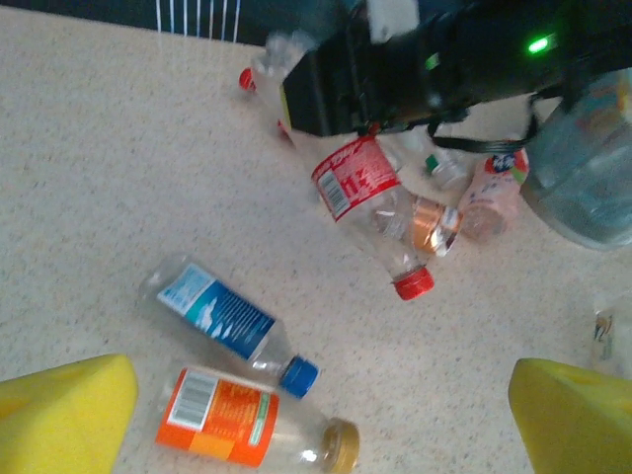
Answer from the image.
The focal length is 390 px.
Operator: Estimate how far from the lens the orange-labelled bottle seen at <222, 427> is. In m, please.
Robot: 0.261
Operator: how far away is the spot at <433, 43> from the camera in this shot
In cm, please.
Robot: 22.2
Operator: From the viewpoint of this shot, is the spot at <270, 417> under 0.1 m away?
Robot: No.
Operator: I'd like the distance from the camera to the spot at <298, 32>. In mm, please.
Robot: 605
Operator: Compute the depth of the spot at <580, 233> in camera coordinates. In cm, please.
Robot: 54.7
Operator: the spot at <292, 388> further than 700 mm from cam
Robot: No.
